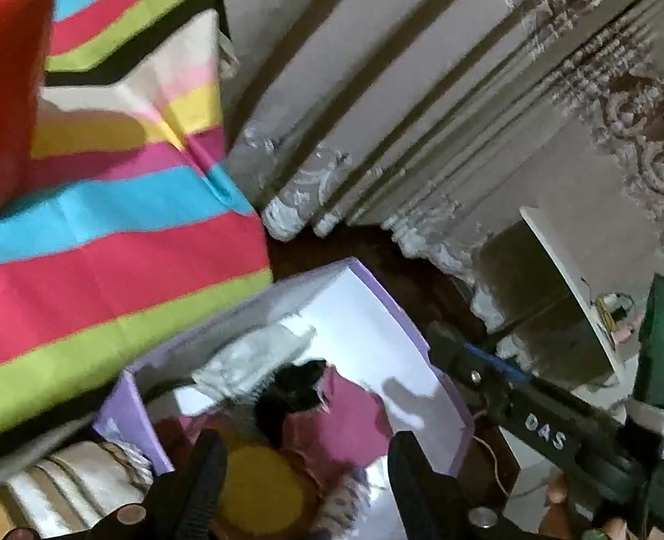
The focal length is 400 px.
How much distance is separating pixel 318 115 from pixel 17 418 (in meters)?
0.90

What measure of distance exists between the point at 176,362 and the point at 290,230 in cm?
101.4

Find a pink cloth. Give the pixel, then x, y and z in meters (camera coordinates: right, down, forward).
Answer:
[344,424], at (0.013, 0.144, 0.353)

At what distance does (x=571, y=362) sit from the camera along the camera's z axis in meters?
1.52

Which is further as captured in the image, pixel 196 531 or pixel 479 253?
pixel 479 253

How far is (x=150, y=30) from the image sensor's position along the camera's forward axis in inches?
14.52

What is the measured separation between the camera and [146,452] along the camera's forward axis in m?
0.19

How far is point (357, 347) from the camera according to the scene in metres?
0.47

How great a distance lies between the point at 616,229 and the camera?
1.37 m

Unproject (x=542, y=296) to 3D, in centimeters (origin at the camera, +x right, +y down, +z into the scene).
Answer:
(96.3, 9.1, 163.5)

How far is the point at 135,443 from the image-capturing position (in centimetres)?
19.6

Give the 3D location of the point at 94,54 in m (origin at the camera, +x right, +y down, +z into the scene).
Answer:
(-0.290, -0.289, 0.385)

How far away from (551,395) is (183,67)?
42.8 centimetres

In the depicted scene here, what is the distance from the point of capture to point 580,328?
147.8cm

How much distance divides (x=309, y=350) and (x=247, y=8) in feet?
1.89

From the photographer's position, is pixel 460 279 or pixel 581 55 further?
pixel 460 279

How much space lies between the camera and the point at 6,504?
0.11m
